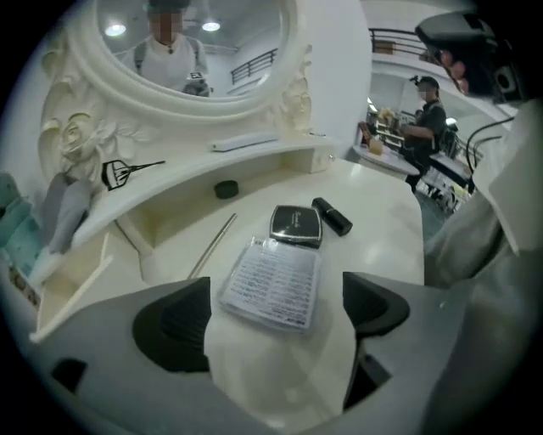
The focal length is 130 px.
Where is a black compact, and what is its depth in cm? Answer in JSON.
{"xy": [296, 225], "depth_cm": 15.7}
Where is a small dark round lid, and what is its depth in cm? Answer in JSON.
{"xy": [226, 189], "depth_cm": 23.9}
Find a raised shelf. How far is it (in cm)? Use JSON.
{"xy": [255, 162], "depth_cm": 32.2}
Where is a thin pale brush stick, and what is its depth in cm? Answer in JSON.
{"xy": [213, 245], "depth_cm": 15.5}
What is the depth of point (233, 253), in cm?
14.8
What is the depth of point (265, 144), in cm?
23.2
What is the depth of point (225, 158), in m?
0.156
